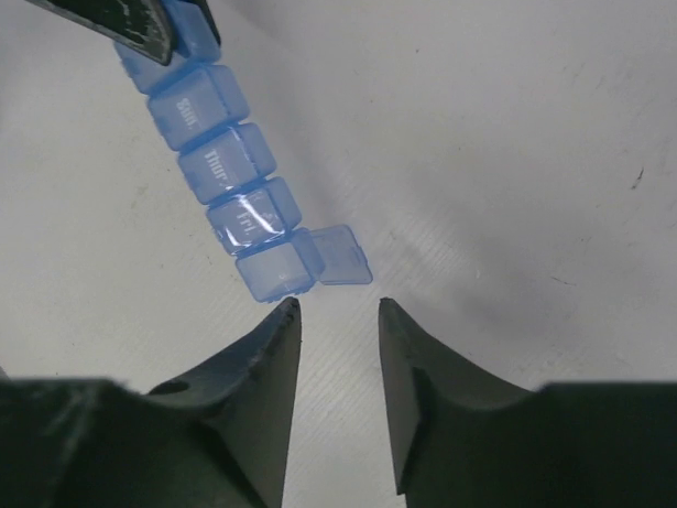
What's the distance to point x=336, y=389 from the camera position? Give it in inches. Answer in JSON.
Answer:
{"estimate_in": 10.8}
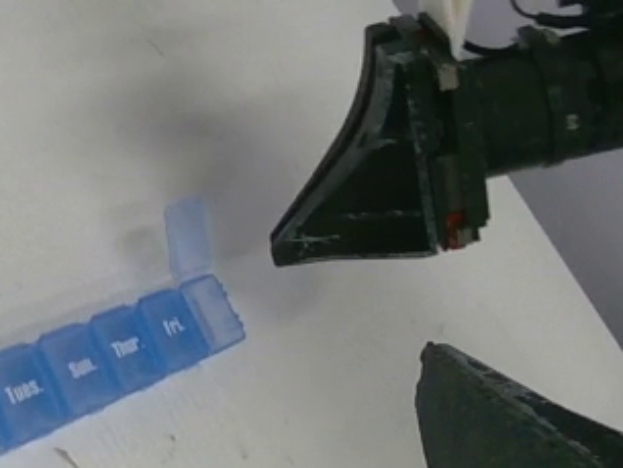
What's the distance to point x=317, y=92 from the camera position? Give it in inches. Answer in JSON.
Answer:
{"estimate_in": 23.0}
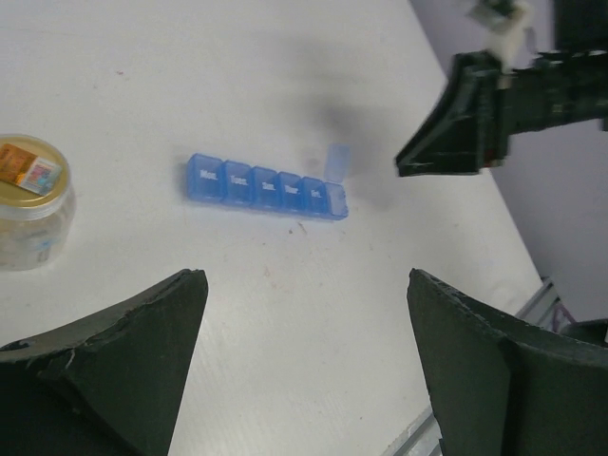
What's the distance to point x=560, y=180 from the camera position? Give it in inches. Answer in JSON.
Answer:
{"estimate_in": 25.9}
